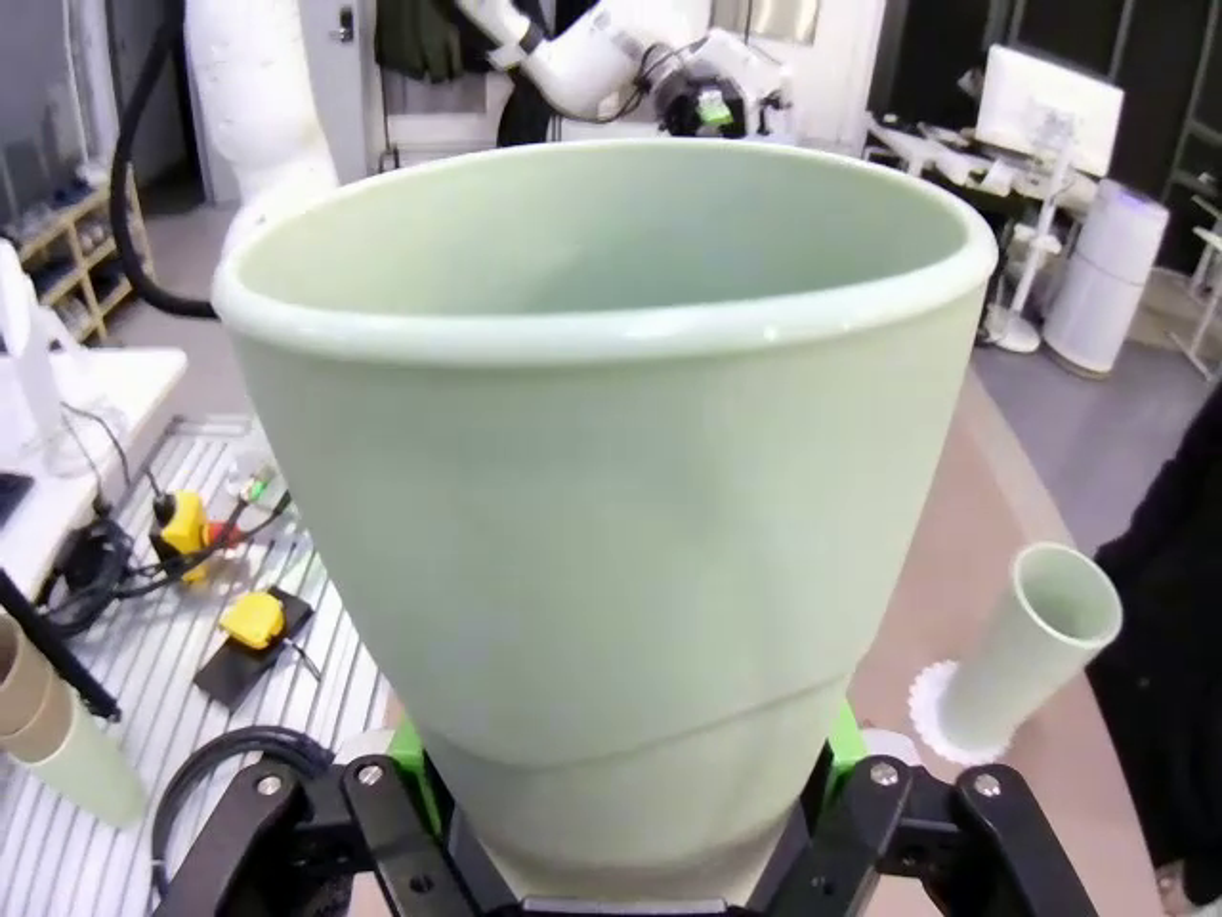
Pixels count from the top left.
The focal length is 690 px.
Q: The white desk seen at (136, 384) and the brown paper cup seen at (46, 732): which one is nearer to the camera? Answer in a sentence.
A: Looking at the white desk seen at (136, 384) and the brown paper cup seen at (46, 732), the camera sits closer to the brown paper cup.
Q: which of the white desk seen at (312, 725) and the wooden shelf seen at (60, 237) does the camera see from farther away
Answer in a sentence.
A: Measured from the camera, the farther of the white desk seen at (312, 725) and the wooden shelf seen at (60, 237) is the wooden shelf.
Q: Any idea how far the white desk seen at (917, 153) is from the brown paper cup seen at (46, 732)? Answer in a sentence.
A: Going straight from the white desk seen at (917, 153) to the brown paper cup seen at (46, 732) covers 309.7 cm.
